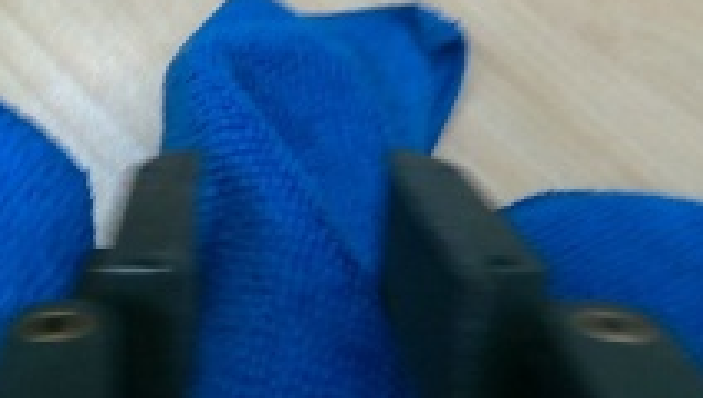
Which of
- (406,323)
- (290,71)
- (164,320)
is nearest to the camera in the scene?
(164,320)

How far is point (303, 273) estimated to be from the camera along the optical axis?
95 mm

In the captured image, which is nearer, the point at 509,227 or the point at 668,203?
the point at 509,227

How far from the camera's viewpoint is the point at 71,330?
0.208 feet

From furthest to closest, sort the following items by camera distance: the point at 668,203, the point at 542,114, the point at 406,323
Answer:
the point at 542,114 > the point at 668,203 > the point at 406,323

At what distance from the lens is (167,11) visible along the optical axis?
0.614 ft

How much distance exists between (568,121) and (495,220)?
0.366ft

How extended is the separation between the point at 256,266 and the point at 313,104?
0.140 feet

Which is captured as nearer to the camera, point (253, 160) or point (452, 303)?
point (452, 303)

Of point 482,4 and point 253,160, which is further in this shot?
point 482,4

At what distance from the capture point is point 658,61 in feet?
0.65

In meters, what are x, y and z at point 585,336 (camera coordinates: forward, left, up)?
(0.071, -0.021, -0.012)

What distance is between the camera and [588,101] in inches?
7.50

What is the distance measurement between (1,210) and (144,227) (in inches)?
1.05

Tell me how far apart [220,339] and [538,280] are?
4.0 cm

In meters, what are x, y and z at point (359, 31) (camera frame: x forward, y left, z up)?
(0.181, -0.001, 0.042)

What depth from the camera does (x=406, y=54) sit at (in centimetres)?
18.2

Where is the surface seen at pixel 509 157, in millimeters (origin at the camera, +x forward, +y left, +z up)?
(181, -37, 10)

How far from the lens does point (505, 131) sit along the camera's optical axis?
0.603 ft

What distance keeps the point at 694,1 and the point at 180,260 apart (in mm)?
184

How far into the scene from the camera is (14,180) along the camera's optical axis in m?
0.09

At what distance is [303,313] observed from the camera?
9.4 centimetres
